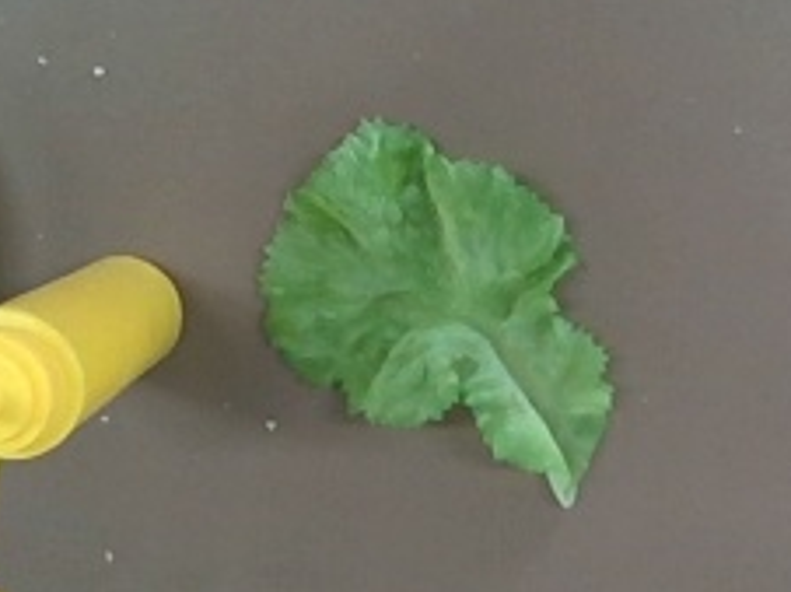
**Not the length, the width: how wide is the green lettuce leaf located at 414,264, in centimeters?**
I'd put it at 14.2cm.

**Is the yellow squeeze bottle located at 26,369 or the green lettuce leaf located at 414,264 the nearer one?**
The yellow squeeze bottle is nearer.

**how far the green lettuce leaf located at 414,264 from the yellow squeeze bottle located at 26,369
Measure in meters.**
0.178m or so.

